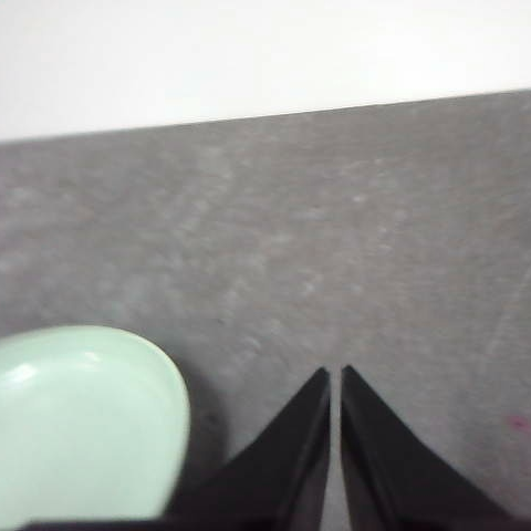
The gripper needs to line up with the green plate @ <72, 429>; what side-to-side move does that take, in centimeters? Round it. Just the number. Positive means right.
-15

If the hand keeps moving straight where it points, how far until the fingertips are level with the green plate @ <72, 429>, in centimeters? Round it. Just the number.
12

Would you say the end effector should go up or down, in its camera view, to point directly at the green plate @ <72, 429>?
down

